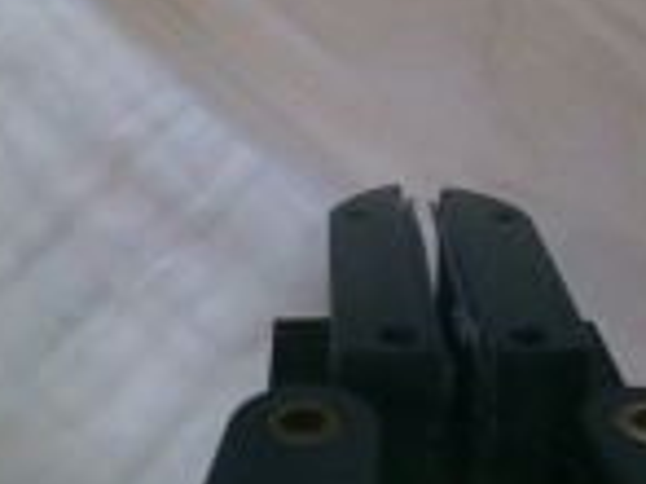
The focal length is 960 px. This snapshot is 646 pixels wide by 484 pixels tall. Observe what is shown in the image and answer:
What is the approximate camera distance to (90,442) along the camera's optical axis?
0.12 m

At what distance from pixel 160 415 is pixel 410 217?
0.04 metres

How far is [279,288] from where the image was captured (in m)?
0.12

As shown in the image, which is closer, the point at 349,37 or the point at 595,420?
the point at 595,420

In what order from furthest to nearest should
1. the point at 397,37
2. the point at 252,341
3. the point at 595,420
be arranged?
the point at 397,37 → the point at 252,341 → the point at 595,420

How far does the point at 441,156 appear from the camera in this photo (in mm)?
124

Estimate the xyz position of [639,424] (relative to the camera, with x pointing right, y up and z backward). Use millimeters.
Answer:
(23, -13, -70)

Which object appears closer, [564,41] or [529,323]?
[529,323]

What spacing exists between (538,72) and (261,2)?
0.04 meters

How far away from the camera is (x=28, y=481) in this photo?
0.12 m

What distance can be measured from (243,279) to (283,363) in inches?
1.56

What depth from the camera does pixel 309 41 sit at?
13.7cm

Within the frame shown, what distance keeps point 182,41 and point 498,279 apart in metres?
0.08

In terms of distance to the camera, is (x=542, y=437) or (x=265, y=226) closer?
(x=542, y=437)

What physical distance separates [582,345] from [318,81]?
70 mm

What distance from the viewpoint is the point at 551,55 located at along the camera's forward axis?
0.422ft

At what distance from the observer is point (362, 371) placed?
0.07 m

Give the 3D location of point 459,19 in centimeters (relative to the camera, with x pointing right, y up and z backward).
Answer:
(1.9, 3.1, -13.4)

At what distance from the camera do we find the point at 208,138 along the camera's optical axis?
0.434 feet

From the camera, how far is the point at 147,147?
133 millimetres

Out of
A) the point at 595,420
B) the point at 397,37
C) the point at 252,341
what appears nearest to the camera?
the point at 595,420

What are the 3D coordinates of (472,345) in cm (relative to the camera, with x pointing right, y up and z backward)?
(1.2, -0.8, -7.8)

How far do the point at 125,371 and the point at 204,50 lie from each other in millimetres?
49
